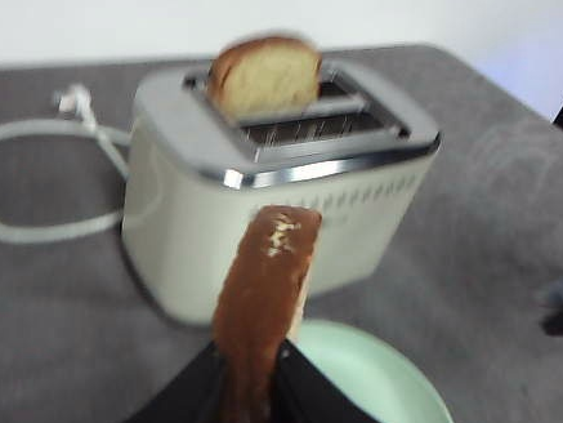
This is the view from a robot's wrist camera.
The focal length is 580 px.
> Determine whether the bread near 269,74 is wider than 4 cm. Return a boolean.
True
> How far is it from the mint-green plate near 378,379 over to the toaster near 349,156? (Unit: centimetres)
19.5
